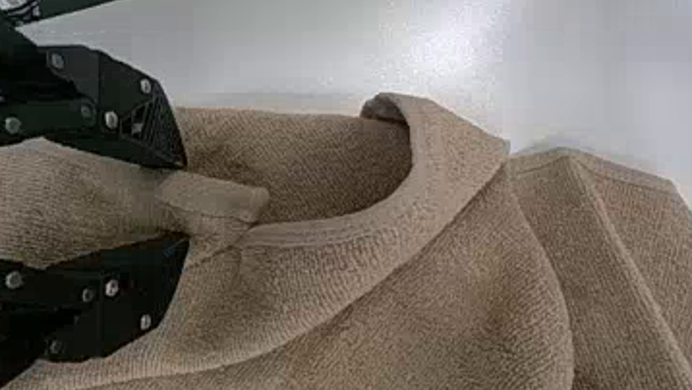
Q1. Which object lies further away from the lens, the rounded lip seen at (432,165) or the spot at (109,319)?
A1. It's the rounded lip seen at (432,165).

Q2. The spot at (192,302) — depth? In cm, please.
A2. Looks like 19.3 cm.

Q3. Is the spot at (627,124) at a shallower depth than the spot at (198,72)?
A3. No

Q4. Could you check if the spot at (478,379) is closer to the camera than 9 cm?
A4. No

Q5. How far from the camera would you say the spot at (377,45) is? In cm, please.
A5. It's about 24.5 cm away.

